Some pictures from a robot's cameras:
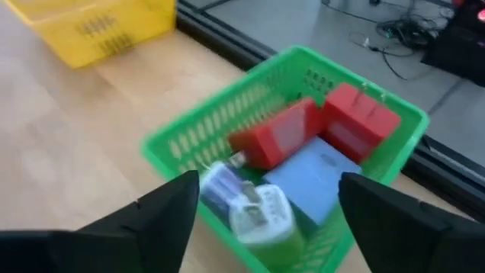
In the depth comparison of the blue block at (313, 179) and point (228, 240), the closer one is point (228, 240).
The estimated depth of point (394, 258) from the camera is 7.1 cm.
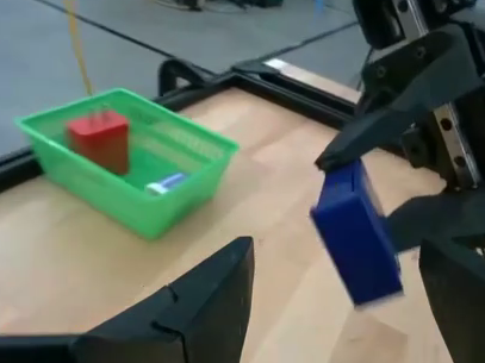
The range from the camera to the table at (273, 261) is 33.3 cm.
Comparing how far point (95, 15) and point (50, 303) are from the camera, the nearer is point (50, 303).
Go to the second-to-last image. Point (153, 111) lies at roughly 22.3 cm from the camera.
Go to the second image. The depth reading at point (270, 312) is 29.2 cm.
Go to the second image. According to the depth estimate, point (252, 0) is 452.3 cm from the camera.
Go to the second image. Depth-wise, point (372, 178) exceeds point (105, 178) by 14.5 cm.
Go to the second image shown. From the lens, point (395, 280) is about 11.0 cm away.
